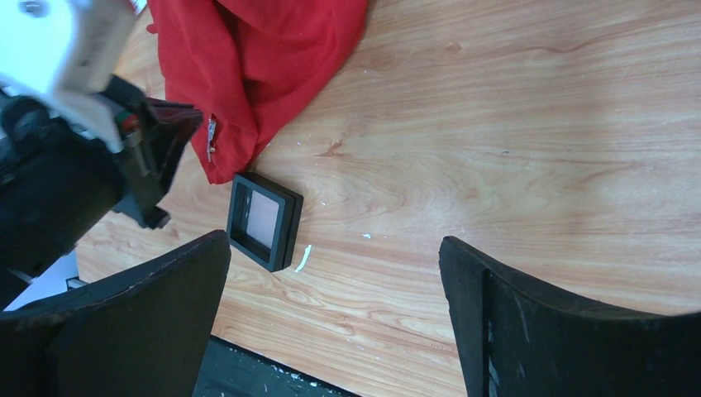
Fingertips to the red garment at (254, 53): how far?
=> 0.214 meters
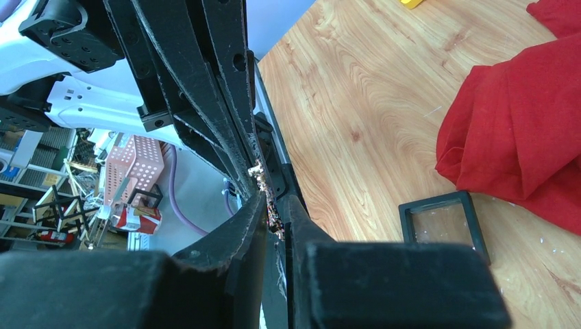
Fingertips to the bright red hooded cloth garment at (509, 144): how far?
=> 0.232 meters
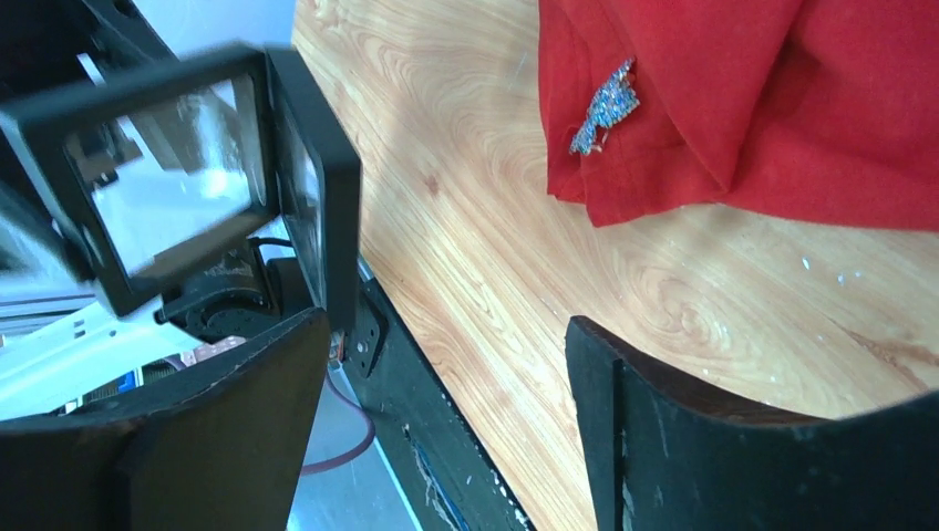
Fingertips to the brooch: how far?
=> 0.108 meters
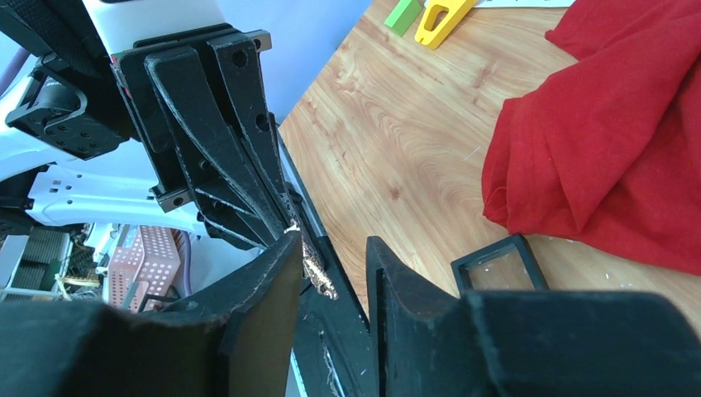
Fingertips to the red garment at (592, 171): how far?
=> 0.227 meters
